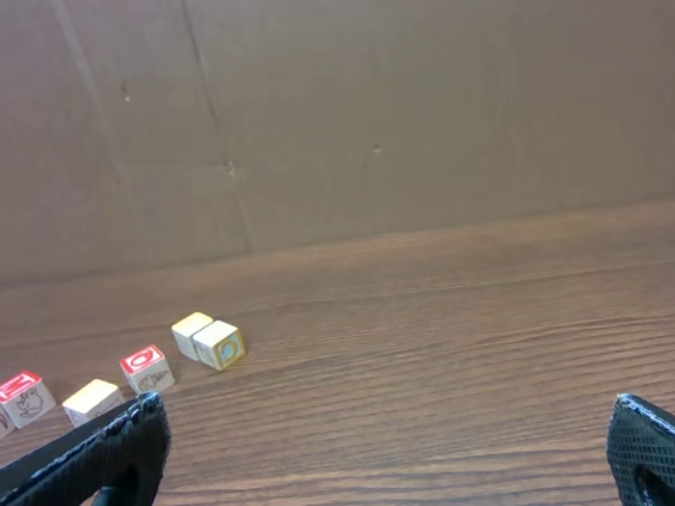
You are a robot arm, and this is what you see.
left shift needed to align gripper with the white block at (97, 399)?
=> Yep
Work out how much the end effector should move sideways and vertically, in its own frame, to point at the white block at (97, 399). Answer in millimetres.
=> 225 millimetres to the left / 179 millimetres down
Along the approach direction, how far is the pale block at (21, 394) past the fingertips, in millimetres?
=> 217 millimetres
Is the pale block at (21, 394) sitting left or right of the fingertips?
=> Left
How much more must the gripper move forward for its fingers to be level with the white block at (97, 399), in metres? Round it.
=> 0.20 metres
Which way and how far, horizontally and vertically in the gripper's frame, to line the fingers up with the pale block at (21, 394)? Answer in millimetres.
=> 303 millimetres to the left / 192 millimetres down
